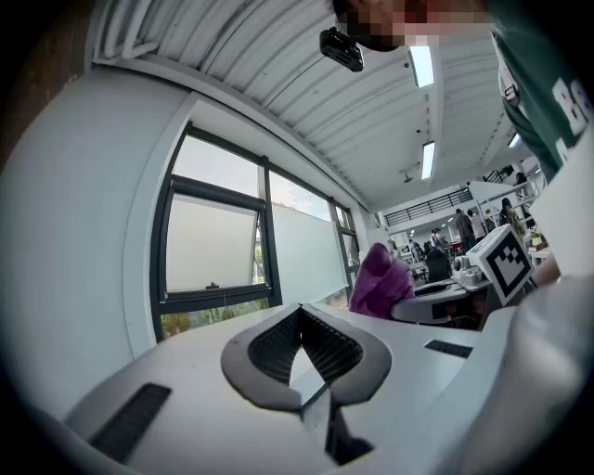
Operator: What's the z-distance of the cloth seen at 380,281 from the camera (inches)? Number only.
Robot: 6.1
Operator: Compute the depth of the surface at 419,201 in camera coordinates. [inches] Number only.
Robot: 140.8
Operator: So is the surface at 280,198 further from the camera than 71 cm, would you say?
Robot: yes
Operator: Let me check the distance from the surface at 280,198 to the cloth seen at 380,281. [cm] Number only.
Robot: 171.0
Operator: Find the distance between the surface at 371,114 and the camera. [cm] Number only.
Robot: 134.9
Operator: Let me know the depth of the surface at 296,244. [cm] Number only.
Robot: 173.7
